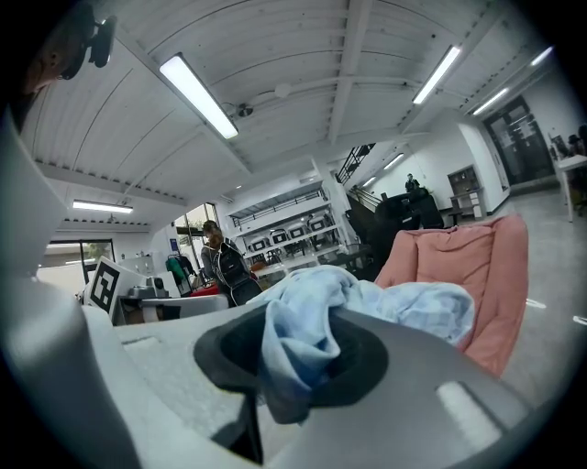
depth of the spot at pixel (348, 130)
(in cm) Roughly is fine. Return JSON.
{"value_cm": 260}
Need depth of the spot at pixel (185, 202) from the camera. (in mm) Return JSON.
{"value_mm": 3092}
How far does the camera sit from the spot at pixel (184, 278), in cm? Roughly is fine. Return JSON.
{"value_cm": 389}
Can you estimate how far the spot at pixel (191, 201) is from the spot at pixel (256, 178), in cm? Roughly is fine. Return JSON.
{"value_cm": 186}
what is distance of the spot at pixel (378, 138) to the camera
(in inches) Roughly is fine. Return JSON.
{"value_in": 107}
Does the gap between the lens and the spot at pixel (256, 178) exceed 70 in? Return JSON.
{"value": true}
